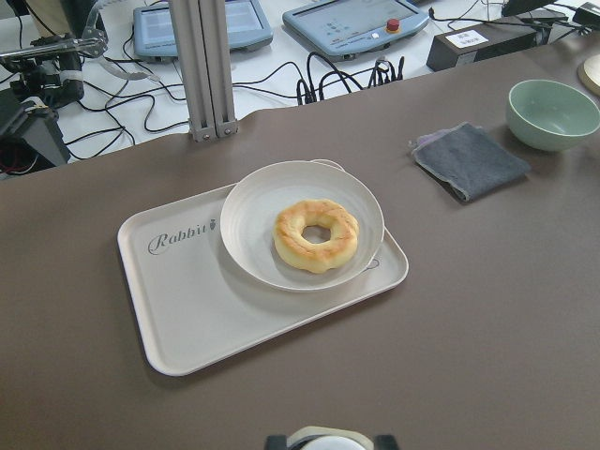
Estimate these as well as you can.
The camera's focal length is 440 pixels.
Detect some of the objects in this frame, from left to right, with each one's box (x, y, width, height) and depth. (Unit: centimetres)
black box: [0, 89, 70, 83], 63.6 cm
white tray: [117, 185, 292, 191], 47.7 cm
white plate: [220, 161, 164, 131], 55.3 cm
ring-shaped bread: [273, 199, 86, 75], 49.2 cm
gray cloth: [412, 123, 119, 79], 62.4 cm
black box: [427, 17, 110, 54], 90.3 cm
green bowl: [506, 80, 94, 72], 67.6 cm

